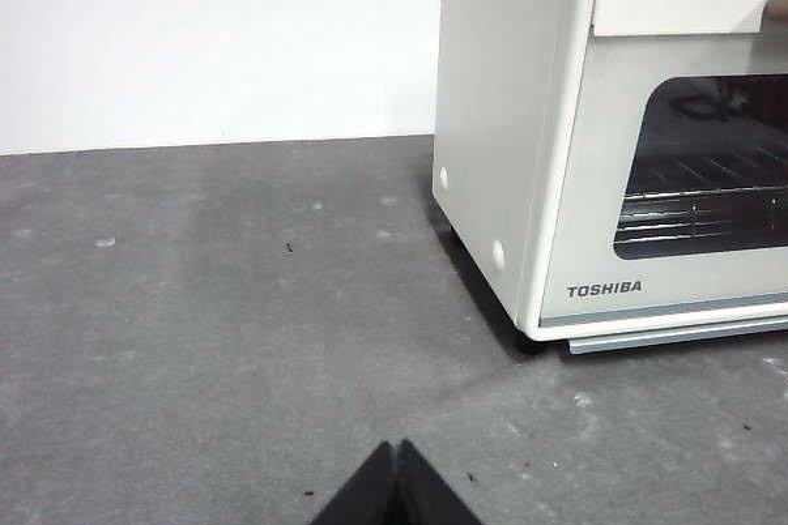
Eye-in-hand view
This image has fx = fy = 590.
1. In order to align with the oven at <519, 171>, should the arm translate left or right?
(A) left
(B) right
B
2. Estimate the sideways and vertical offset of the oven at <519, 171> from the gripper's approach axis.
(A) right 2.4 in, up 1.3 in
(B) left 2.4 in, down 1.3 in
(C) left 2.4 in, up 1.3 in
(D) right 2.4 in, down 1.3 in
A
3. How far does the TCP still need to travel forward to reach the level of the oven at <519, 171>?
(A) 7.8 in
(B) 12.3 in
A
